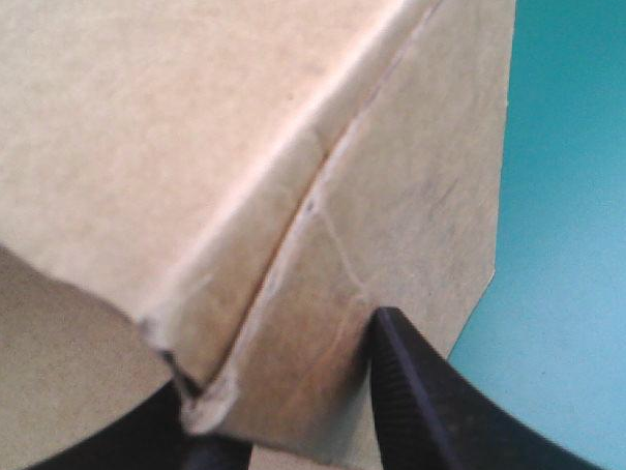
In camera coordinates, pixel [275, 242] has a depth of 0.071 m.
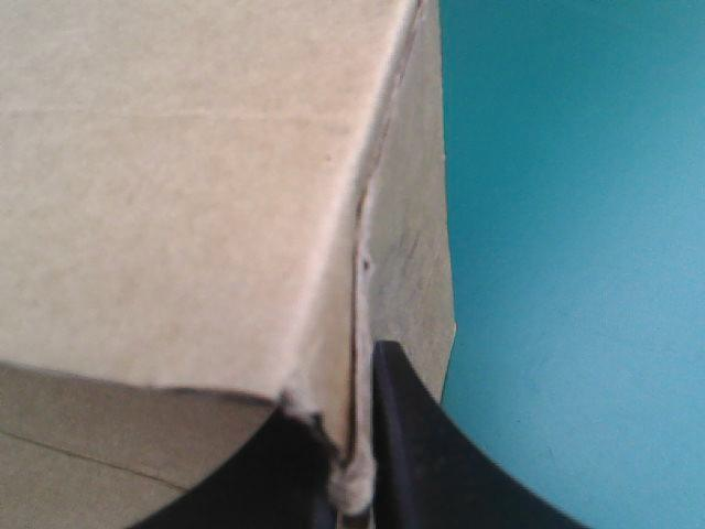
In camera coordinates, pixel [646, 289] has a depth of 0.237 m.
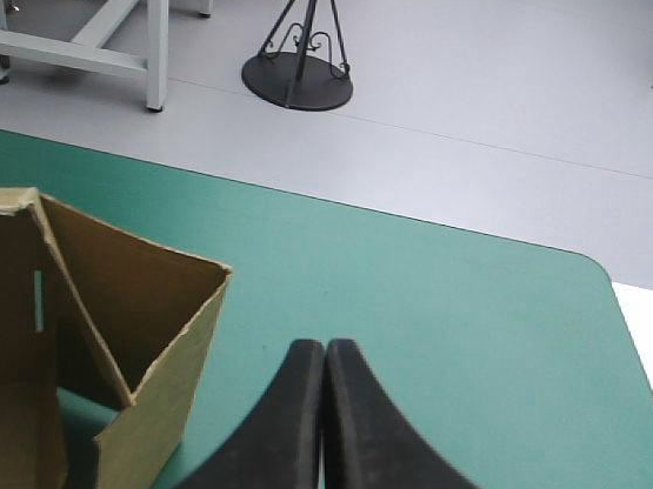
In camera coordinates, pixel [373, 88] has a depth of 2.560 m.
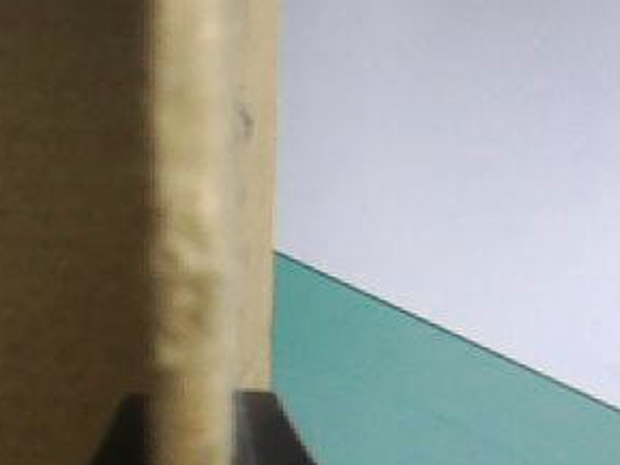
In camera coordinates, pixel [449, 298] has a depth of 1.593 m.
